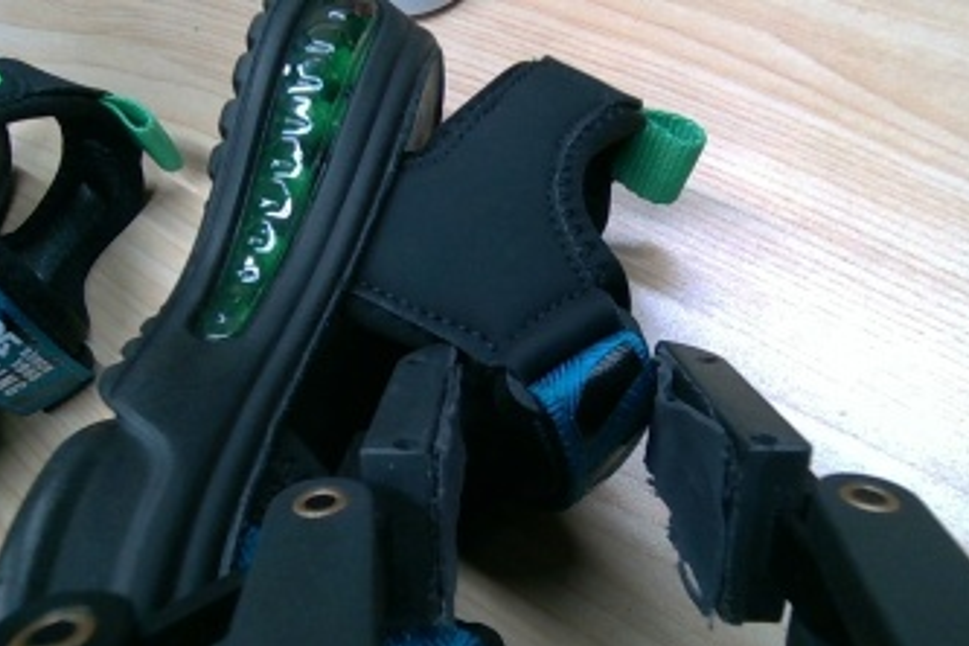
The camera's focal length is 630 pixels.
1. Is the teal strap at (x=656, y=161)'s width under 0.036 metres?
Yes
